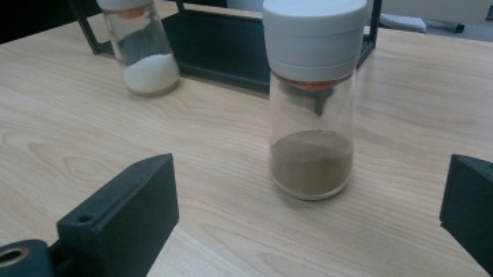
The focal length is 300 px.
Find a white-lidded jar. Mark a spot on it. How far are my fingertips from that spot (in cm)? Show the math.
Where the fingertips would meet: at (305, 164), depth ≈ 11.2 cm
White-lidded jar: at (143, 53), depth ≈ 34.4 cm
Forward = object depth - fingertip depth = 34.4 - 11.2 = 23.2 cm
Right of the fingertips ≈ -16.8 cm
Down from the fingertips ≈ -11.4 cm
Total distance = sqrt(forward^2 + right^2 + down^2) = sqrt(23.2^2 + (-16.8)^2 + (-11.4)^2) = 30.8 cm
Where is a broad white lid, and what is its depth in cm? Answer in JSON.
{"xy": [313, 21], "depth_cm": 15.2}
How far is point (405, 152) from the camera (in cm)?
28.7
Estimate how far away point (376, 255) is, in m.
0.20
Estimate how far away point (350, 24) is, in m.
0.16
